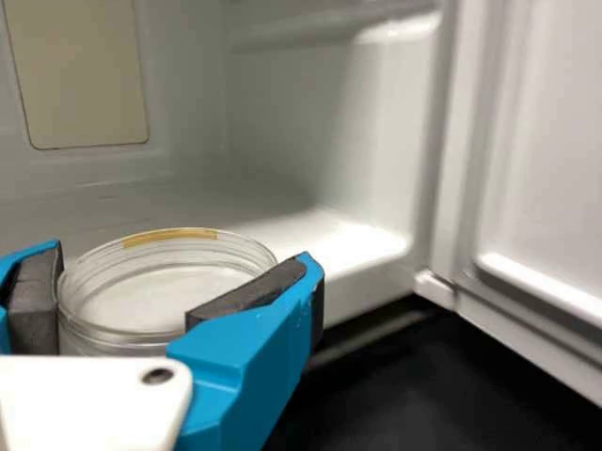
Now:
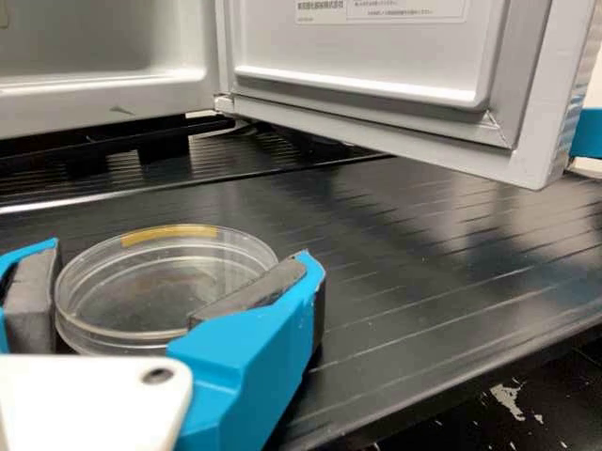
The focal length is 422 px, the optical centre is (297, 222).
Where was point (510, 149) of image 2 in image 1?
out of view
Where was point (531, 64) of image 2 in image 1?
out of view
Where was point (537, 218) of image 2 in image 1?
out of view
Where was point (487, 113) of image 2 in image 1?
out of view
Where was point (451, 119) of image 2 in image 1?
out of view
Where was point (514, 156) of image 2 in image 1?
out of view
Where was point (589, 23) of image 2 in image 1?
out of view
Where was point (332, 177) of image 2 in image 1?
out of view
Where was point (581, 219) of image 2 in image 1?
out of view
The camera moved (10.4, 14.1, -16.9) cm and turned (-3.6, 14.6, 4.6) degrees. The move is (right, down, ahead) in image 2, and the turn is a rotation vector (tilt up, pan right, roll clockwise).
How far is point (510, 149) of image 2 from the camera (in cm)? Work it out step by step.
Same point in image 1: out of view, so can't triangulate
Depth by eye ≈ 22.9 cm
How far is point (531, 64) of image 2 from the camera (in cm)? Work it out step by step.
Same point in image 1: out of view, so can't triangulate
Depth by eye ≈ 21.0 cm
